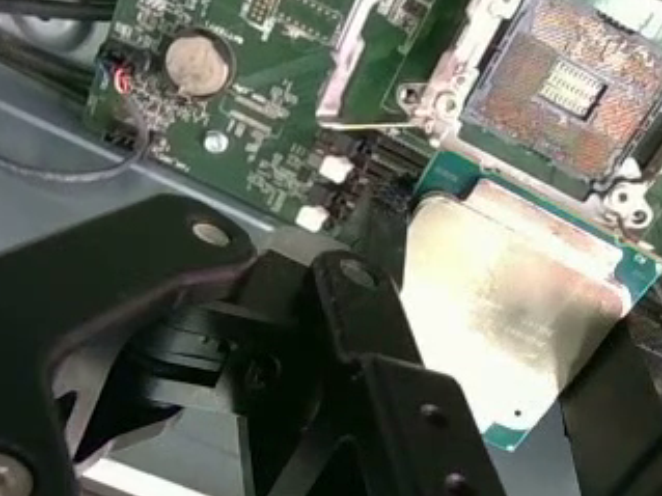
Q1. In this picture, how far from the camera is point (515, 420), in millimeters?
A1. Somewhere near 159 millimeters.

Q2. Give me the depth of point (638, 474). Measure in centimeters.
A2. 12.6 centimeters or so.

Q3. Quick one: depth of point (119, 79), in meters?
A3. Roughly 0.272 meters from the viewpoint.

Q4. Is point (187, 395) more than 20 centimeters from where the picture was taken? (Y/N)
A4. N.

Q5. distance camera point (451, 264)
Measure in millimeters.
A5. 143 millimeters.

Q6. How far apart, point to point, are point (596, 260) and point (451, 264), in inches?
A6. The distance is about 1.0 inches.

